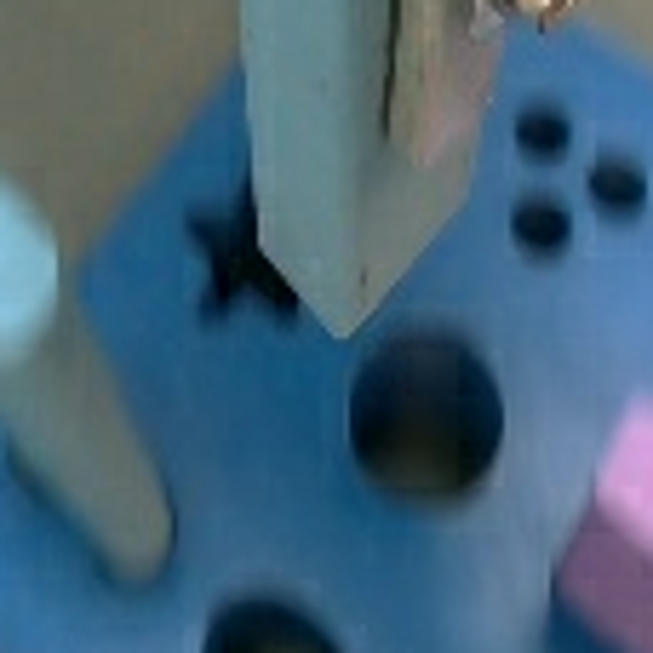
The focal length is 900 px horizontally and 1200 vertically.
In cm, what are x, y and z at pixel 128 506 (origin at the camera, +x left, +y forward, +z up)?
(4.7, 21.4, -3.2)

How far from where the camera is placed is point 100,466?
194 mm

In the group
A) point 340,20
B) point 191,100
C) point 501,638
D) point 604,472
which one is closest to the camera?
point 340,20

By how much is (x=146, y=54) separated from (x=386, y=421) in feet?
0.532

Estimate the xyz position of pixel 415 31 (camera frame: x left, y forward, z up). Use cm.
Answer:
(-1.3, 12.7, 3.2)

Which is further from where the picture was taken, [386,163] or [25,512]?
[25,512]

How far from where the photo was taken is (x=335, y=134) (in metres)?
0.144

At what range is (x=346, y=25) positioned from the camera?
0.414 ft

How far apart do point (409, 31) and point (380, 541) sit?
134mm

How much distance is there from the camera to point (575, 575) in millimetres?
217

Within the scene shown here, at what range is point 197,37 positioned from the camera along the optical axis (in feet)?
1.218

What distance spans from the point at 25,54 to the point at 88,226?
0.252 feet

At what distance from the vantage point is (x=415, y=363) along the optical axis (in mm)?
276

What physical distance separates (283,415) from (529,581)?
7.3cm

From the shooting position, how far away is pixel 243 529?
24.3 cm

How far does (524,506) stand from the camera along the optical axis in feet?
0.791

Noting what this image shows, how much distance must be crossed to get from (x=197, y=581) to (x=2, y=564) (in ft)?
0.176

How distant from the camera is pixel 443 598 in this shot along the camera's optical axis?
23.4cm

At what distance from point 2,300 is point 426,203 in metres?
0.081

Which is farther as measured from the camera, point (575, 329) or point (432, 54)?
point (575, 329)

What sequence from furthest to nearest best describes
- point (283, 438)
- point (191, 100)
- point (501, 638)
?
point (191, 100) → point (283, 438) → point (501, 638)

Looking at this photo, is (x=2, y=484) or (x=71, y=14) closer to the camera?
(x=2, y=484)

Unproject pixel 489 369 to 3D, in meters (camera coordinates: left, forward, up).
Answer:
(-0.046, 0.256, -0.009)
